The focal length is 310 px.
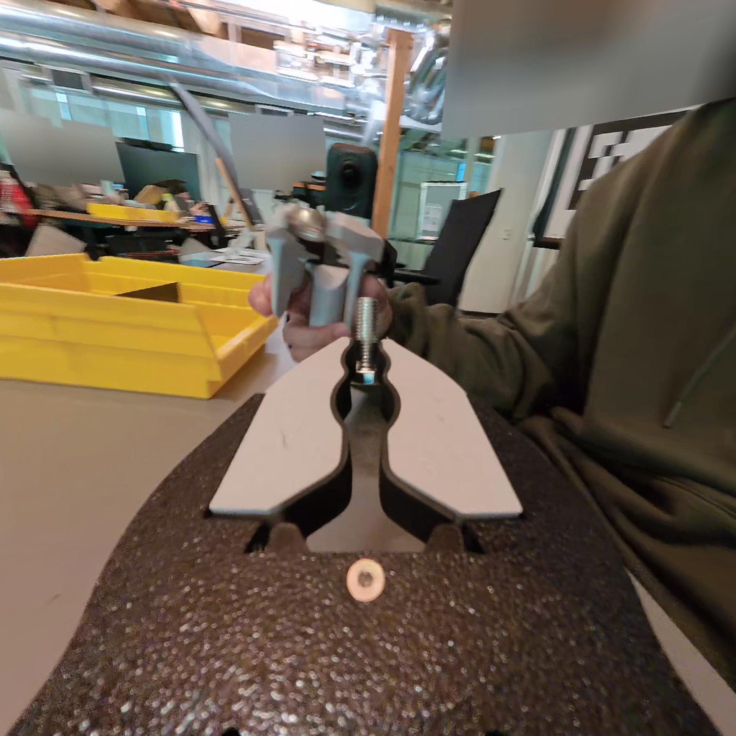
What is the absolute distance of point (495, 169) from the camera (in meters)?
3.681

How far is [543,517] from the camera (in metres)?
0.062

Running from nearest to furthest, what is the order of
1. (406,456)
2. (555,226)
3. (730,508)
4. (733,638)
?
(406,456) < (733,638) < (730,508) < (555,226)

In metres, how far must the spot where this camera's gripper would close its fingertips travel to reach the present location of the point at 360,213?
0.178

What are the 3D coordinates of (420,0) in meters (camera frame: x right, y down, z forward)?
(0.461, -3.207, 2.698)

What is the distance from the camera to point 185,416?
29.5 cm

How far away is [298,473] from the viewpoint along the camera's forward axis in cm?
7.0

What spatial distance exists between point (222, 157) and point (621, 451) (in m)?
1.301

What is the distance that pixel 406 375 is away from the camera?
0.103 m

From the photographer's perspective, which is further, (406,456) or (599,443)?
(599,443)

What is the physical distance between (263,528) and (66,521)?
0.698 feet

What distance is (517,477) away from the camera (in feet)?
0.229

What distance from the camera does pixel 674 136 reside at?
244 mm

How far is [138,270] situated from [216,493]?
529mm

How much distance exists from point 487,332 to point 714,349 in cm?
19.0

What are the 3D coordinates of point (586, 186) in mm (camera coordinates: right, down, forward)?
(452, -376, 639)

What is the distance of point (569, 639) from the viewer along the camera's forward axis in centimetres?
4.3

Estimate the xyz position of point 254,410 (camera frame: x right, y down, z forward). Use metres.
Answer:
(-0.032, 0.012, 0.088)

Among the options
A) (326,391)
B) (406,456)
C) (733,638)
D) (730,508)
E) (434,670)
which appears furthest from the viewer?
(730,508)

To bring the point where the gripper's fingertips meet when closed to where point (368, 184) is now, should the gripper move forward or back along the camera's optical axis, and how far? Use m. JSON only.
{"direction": "forward", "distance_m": 0.115}

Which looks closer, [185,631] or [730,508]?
[185,631]

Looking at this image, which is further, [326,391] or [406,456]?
[326,391]

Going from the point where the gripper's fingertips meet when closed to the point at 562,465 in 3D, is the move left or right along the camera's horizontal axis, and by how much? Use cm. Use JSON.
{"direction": "right", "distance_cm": 17.5}

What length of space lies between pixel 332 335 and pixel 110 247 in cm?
77.8

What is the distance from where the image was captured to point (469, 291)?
13.821 feet

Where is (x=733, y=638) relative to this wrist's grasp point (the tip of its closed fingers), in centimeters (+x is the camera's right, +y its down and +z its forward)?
(19.2, 15.3, 1.9)

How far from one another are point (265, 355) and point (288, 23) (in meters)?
4.729
